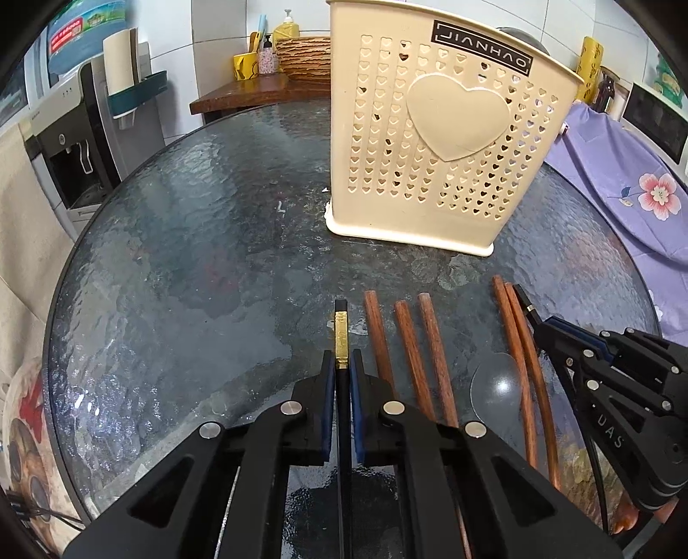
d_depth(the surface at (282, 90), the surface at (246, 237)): 31 cm.
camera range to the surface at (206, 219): 19 cm.
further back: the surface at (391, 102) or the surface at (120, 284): The surface at (120, 284).
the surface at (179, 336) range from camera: 13 cm.
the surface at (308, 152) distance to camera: 27 cm.
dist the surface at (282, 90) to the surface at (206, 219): 52 cm.
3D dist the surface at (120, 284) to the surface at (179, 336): 8 cm.
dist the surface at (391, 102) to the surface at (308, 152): 19 cm.
